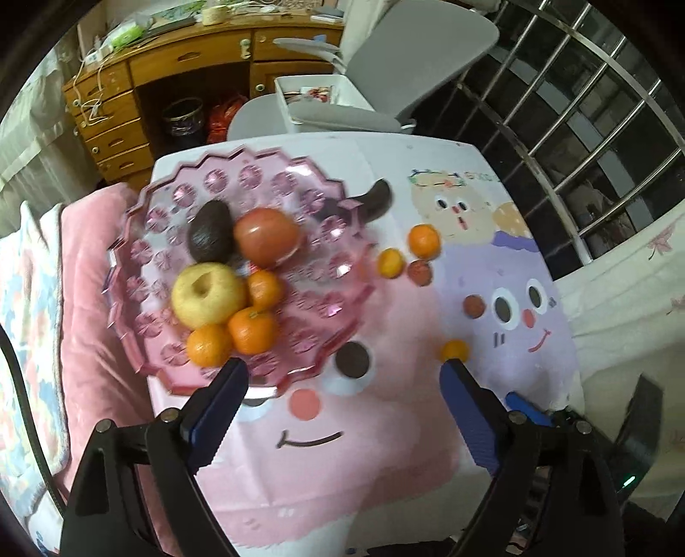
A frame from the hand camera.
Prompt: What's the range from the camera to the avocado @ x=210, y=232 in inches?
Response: 9.4 inches.

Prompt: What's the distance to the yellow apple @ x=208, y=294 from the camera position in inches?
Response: 8.3 inches.

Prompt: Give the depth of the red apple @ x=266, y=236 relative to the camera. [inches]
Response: 9.5 inches.

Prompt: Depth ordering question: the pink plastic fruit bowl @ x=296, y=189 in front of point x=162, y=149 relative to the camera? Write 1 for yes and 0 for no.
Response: 1

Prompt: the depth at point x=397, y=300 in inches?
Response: 12.5 inches.

